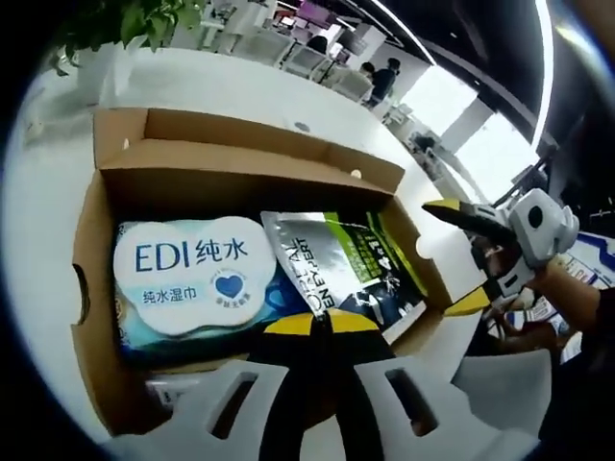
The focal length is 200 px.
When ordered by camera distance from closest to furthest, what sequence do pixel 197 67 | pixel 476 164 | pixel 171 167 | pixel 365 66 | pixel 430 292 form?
pixel 171 167 → pixel 430 292 → pixel 197 67 → pixel 365 66 → pixel 476 164

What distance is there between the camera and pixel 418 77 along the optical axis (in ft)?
13.737

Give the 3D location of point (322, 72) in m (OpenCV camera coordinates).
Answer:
(0.117, -2.768, 3.019)

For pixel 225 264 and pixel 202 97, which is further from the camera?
pixel 202 97

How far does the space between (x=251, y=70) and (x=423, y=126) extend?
487.8 centimetres

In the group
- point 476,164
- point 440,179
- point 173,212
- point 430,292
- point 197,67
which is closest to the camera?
point 173,212

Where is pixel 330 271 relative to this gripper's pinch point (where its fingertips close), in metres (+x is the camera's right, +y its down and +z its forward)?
(0.013, -0.015, 0.024)

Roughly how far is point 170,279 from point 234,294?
0.040 meters

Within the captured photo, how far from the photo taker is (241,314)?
0.331 feet

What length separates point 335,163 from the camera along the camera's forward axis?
12.93 inches

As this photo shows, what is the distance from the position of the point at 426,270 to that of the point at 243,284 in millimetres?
190

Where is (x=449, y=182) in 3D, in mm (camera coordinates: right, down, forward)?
(1531, -457, 1955)

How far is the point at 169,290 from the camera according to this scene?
8.7cm

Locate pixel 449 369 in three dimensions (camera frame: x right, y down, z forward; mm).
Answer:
(240, 264, 235)

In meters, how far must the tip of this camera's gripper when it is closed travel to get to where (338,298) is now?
0.022

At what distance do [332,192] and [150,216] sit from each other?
0.157 meters

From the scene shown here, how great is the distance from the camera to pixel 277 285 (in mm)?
127

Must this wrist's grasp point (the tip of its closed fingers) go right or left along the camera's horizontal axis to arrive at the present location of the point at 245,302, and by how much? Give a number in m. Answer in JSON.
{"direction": "left", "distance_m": 0.038}

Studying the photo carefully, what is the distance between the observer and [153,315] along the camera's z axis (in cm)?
7.4

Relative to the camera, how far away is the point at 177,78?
31.5 cm

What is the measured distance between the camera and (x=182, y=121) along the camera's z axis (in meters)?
0.191

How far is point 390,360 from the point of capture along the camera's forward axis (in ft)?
0.181

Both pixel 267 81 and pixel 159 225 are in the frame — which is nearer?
pixel 159 225

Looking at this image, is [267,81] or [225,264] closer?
[225,264]

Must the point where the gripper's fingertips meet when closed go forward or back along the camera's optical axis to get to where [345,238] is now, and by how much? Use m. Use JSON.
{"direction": "forward", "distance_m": 0.059}

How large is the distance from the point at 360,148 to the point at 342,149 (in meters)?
0.255

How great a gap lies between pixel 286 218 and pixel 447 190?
245.4 centimetres
